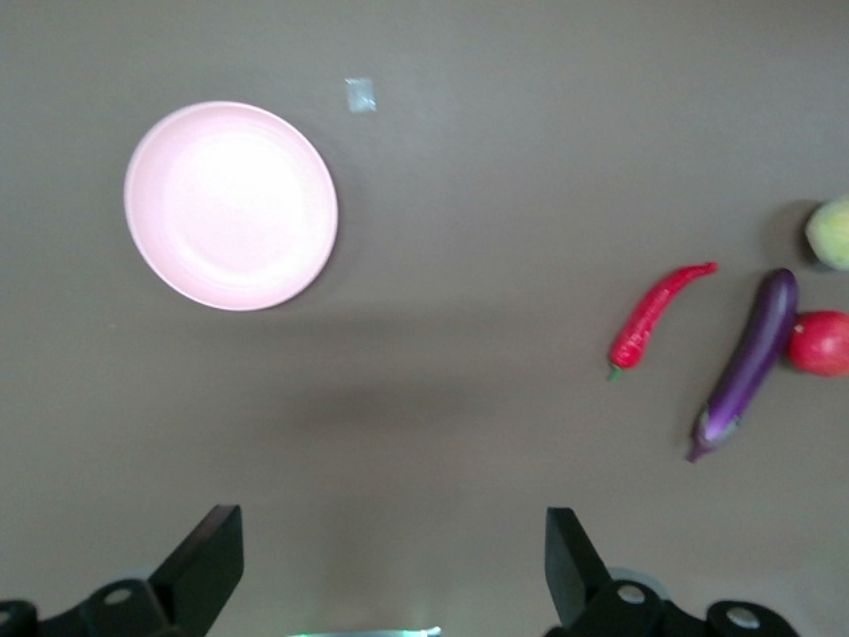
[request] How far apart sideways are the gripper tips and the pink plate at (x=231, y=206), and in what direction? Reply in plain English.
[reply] Maybe 18.7 centimeters left.
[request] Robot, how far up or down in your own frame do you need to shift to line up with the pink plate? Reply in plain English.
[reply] Go 14.9 centimeters up.
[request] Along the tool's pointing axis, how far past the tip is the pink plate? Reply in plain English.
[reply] 36.2 centimeters forward.
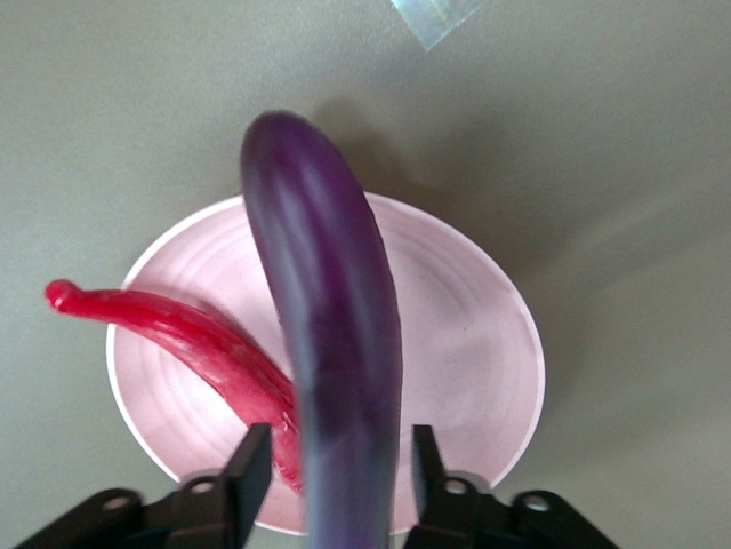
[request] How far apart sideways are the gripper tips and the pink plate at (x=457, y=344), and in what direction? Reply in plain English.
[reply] Maybe 5.1 centimeters right.
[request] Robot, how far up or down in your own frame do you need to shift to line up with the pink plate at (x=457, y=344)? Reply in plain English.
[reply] Go 2.8 centimeters up.
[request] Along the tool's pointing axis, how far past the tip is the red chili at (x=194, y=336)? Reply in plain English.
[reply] 2.9 centimeters forward.
